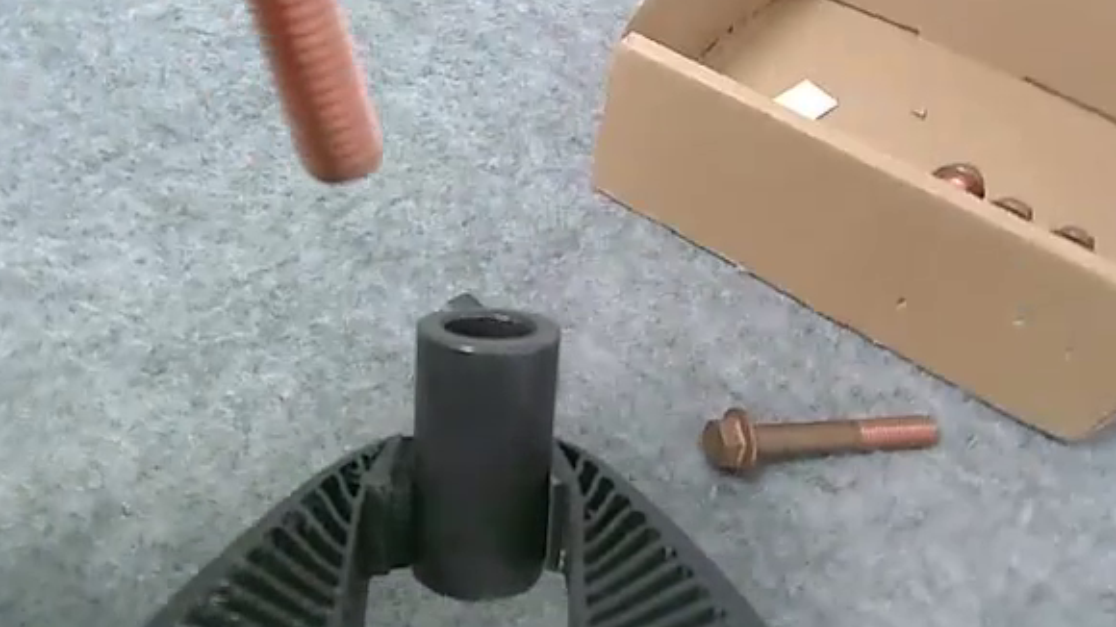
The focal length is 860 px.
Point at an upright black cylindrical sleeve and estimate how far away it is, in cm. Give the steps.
Pixel: (489, 408)
Edge pixels: (471, 601), (490, 309)
Apparent size = sqrt((490 - 471)^2 + (601 - 309)^2) = 293 px
True size: about 4.2 cm
Depth = focal length * true size / apparent size = 860 * 4.2 / 293 = 12.3 cm
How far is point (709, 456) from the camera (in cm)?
26.5
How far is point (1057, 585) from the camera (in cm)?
25.4
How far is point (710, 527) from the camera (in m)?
0.26
